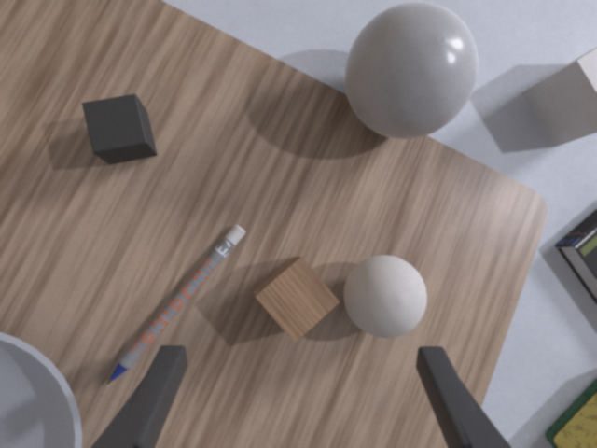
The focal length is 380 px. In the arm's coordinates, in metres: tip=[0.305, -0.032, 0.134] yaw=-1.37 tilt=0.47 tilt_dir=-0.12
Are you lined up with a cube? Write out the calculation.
Cube: at (296, 298)
Spot straight below the gripper: (277, 316)
Gap right in the image ≈ 0.009 m
Gap up in the image ≈ 0.009 m
Image right, in the arm's axes = (cos(yaw), sin(yaw)) = (cos(-1.37), sin(-1.37)) = (0.199, -0.980)
Image up, in the arm's axes = (-sin(yaw), cos(yaw)) = (0.980, 0.199)
Move = gap right × image right + gap up × image up = 0.009 × (0.199, -0.980) + 0.009 × (0.980, 0.199) = (0.011, -0.007) m
Target = tip + move = (0.305, -0.032) + (0.011, -0.007) = (0.316, -0.039) m
Distance to move = √(0.011² + (-0.007)²) = 0.013 m
Lined up (within 0.02 m)? 0.013 < 0.02, so yes
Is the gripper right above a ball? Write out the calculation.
Ball: at (385, 296)
Spot straight below the gripper: (277, 316)
Gap right in the image ≈ 0.050 m
Gap up in the image ≈ 0.011 m
Image right, in the arm's axes = (cos(yaw), sin(yaw)) = (cos(-1.37), sin(-1.37)) = (0.199, -0.980)
Image up, in the arm's axes = (-sin(yaw), cos(yaw)) = (0.980, 0.199)
Move = gap right × image right + gap up × image up = 0.050 × (0.199, -0.980) + 0.011 × (0.980, 0.199) = (0.021, -0.047) m
Target = tip + move = (0.305, -0.032) + (0.021, -0.047) = (0.326, -0.079) m
Distance to move = √(0.021² + (-0.047)²) = 0.051 m
Lined up (within 0.02 m)? 0.051 ≥ 0.02, so no
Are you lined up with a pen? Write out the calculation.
Pen: at (177, 301)
Spot straight below the gripper: (277, 316)
Gap right in the image ≈ -0.050 m
Gap up in the image ≈ 0.005 m
Image right, in the arm's axes = (cos(yaw), sin(yaw)) = (cos(-1.37), sin(-1.37)) = (0.199, -0.980)
Image up, in the arm's axes = (-sin(yaw), cos(yaw)) = (0.980, 0.199)
Move = gap right × image right + gap up × image up = -0.050 × (0.199, -0.980) + 0.005 × (0.980, 0.199) = (-0.005, 0.050) m
Target = tip + move = (0.305, -0.032) + (-0.005, 0.050) = (0.300, 0.018) m
Distance to move = √((-0.005)² + 0.050²) = 0.050 m
Lined up (within 0.02 m)? 0.050 ≥ 0.02, so no
